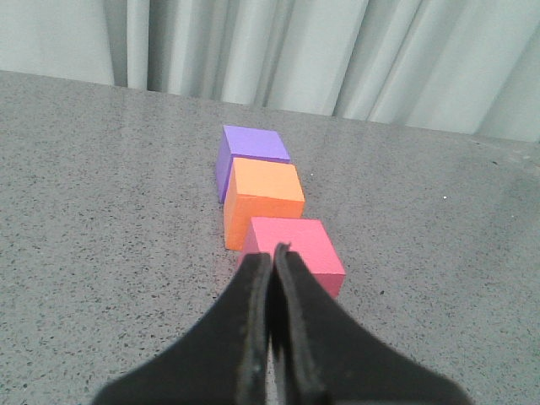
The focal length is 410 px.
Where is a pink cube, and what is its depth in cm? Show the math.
Pixel: (306, 235)
Edge pixels: (248, 228), (342, 264)
Apparent size = sqrt((342 - 248)**2 + (264 - 228)**2) = 101 px
Physical size ~ 7.3 cm
Distance = focal length * physical size / apparent size = 410 * 7.3 / 101 = 29.6 cm
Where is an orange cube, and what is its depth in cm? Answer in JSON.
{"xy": [265, 189], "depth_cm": 34.9}
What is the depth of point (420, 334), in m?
0.34
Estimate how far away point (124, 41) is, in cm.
59.5
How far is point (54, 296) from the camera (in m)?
0.29
